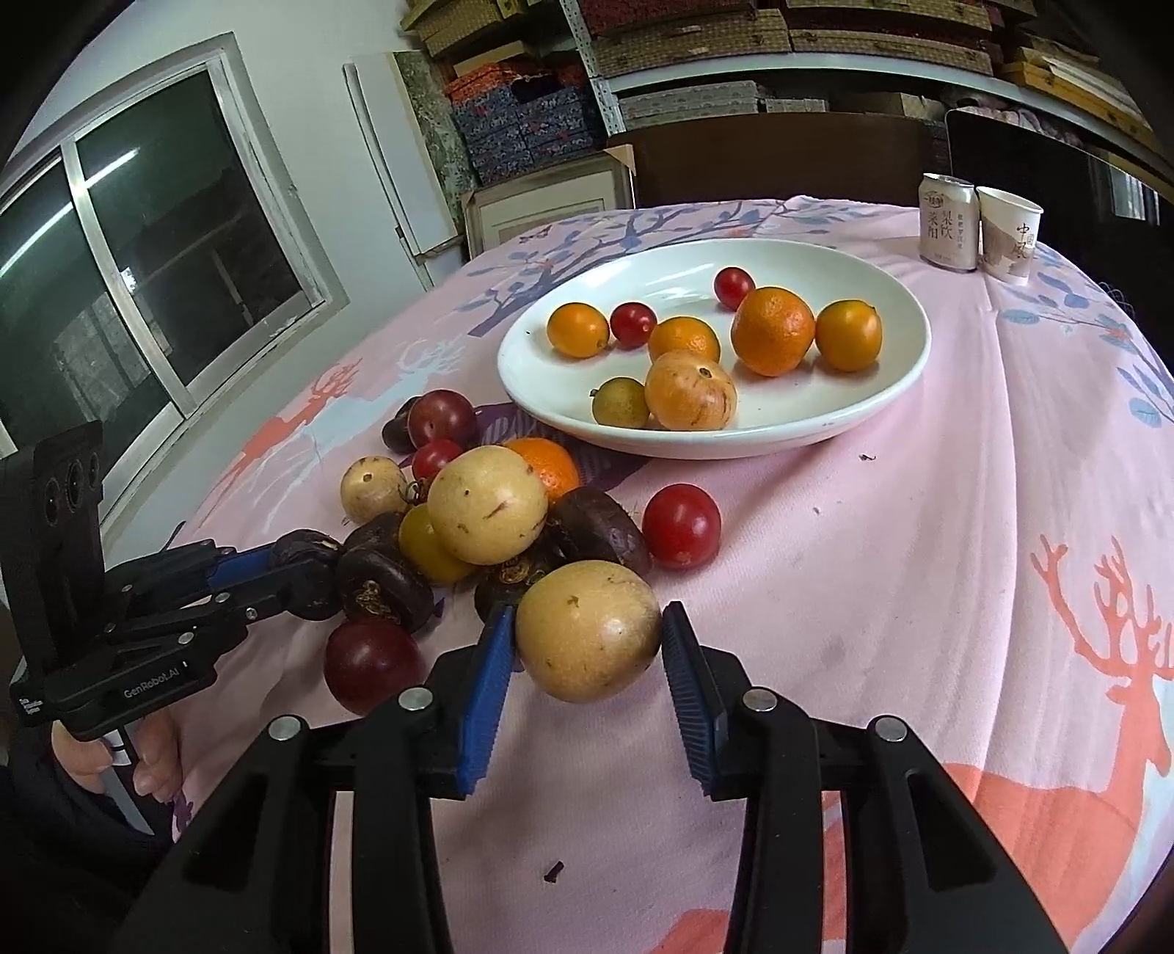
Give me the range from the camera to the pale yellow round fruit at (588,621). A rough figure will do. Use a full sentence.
The pale yellow round fruit at (588,621) lies at roughly 11cm from the camera.
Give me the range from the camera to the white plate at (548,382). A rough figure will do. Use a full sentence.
The white plate at (548,382) lies at roughly 26cm from the camera.
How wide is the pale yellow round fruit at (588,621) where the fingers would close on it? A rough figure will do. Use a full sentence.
A gripper closing on the pale yellow round fruit at (588,621) needs an opening of about 4cm.
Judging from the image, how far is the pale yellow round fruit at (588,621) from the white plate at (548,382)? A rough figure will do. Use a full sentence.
From the pale yellow round fruit at (588,621) to the white plate at (548,382) it is 18cm.
